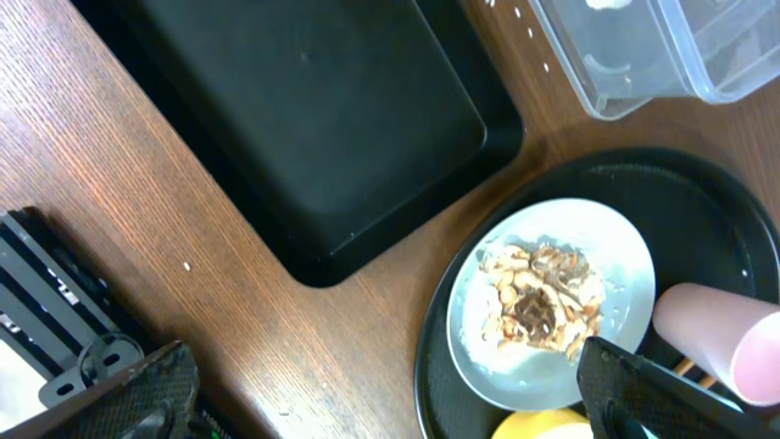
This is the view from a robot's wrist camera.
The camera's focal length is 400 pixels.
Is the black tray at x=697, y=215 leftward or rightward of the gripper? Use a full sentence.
The black tray at x=697, y=215 lies to the gripper's right.
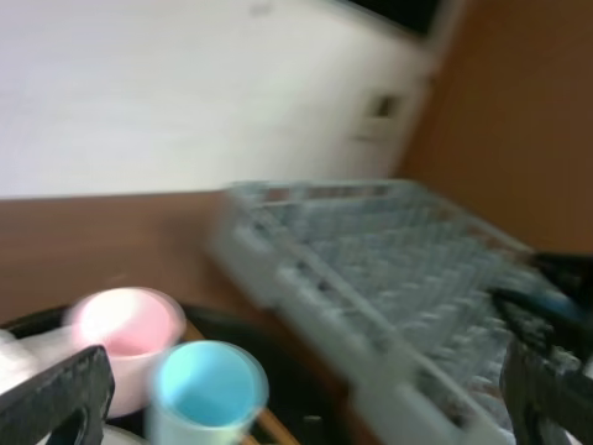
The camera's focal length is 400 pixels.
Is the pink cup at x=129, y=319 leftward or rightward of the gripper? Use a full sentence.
The pink cup at x=129, y=319 lies to the gripper's left.
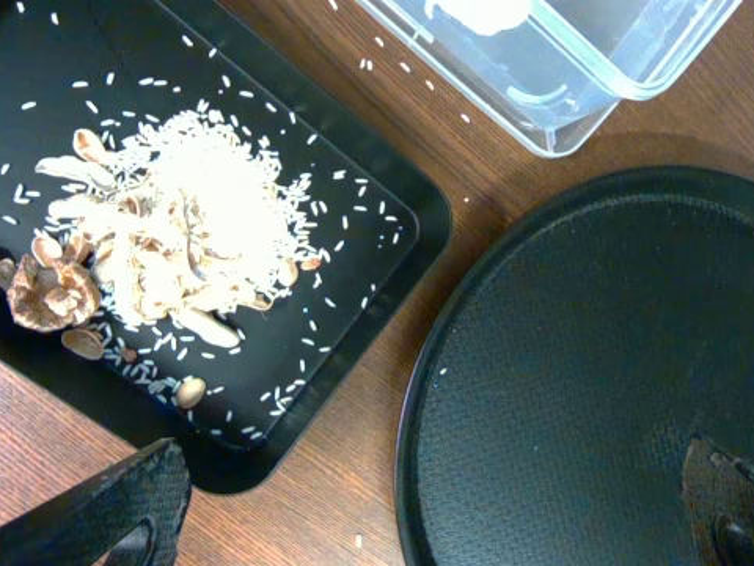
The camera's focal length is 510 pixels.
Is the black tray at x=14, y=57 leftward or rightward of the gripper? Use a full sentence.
The black tray at x=14, y=57 lies to the gripper's left.
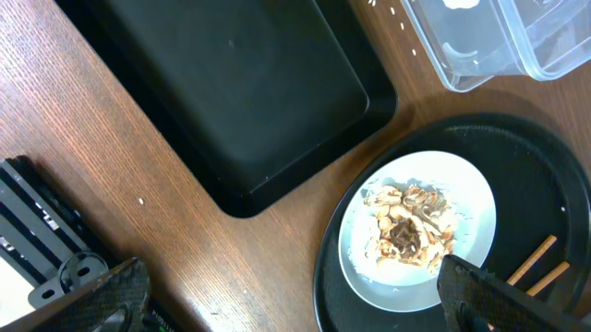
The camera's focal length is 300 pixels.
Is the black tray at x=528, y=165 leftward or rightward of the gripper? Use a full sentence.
The black tray at x=528, y=165 lies to the gripper's right.
